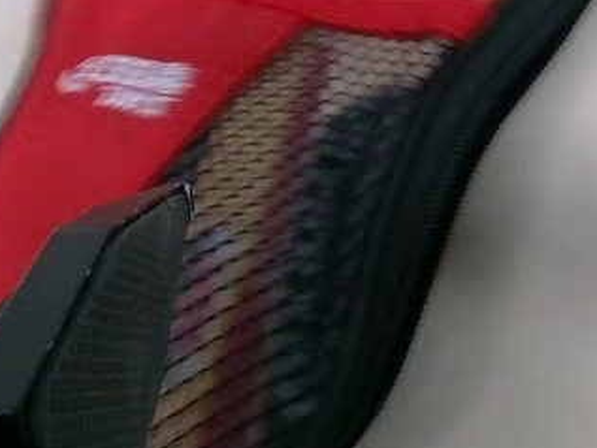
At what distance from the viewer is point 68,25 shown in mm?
199

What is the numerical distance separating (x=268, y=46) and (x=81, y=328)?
0.118 metres

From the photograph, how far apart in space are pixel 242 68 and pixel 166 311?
0.300 feet

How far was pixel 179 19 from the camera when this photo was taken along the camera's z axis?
186 millimetres

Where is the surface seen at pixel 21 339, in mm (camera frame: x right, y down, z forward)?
(-24, 10, 67)

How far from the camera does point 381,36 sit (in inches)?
6.49

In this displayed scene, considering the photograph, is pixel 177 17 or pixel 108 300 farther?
pixel 177 17

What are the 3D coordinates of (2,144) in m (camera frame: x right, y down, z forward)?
(-0.077, -0.021, 0.199)

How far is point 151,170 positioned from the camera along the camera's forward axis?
175mm

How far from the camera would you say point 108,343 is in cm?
7.5

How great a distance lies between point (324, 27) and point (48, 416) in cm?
12.7

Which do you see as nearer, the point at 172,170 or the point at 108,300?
the point at 108,300

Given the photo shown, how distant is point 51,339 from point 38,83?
5.84 inches

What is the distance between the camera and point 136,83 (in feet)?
0.608

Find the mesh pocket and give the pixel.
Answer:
(300, 240)

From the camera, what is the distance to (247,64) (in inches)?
6.89

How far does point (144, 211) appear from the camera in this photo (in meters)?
0.090
